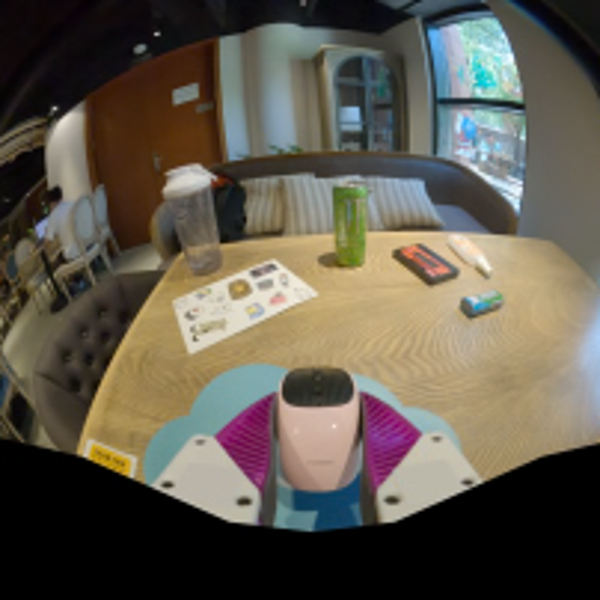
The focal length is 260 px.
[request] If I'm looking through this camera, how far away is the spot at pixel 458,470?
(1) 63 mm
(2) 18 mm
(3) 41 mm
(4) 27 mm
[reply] (1) 63 mm
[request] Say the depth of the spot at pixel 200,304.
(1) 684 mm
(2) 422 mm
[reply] (2) 422 mm
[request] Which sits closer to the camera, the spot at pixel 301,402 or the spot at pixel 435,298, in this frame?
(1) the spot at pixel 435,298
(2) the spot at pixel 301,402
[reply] (2) the spot at pixel 301,402
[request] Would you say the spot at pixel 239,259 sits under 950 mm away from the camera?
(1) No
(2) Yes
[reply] (2) Yes
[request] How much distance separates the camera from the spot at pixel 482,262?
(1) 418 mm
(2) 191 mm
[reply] (1) 418 mm
